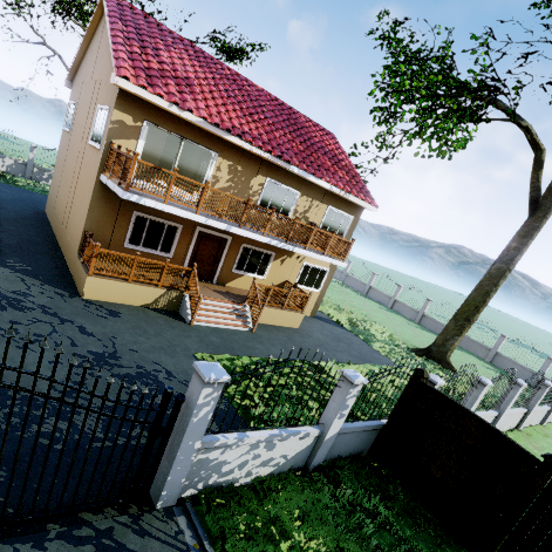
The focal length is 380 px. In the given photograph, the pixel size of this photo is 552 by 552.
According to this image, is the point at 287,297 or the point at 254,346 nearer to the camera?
the point at 254,346

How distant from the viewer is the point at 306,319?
2048cm

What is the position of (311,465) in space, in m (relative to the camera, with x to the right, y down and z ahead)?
(0.73, 4.03, 7.67)

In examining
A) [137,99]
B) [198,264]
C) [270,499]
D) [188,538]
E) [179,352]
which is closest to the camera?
[188,538]

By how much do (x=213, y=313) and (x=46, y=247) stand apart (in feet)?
24.7

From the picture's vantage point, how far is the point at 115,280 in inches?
482

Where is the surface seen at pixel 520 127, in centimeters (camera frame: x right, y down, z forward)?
(1240, -746, 2078)

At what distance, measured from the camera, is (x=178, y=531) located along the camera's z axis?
17.4 feet

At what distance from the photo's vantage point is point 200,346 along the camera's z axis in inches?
469

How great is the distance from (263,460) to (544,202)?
20.6m

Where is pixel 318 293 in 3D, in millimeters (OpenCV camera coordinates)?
(2295, 1052, 21097)

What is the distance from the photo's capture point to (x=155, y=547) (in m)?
4.90

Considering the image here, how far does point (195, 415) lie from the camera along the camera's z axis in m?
5.26

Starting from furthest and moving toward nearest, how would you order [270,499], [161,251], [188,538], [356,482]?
1. [161,251]
2. [356,482]
3. [270,499]
4. [188,538]

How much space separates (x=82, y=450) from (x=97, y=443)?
1.04ft

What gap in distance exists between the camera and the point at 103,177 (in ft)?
40.5

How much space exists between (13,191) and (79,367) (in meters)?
19.1

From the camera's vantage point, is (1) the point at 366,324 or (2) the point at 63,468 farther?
(1) the point at 366,324

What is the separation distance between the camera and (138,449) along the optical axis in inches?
259

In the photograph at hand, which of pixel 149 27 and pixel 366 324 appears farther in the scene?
pixel 366 324

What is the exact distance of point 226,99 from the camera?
51.8 ft

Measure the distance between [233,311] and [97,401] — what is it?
26.3 ft

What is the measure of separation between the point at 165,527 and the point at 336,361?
1136 centimetres
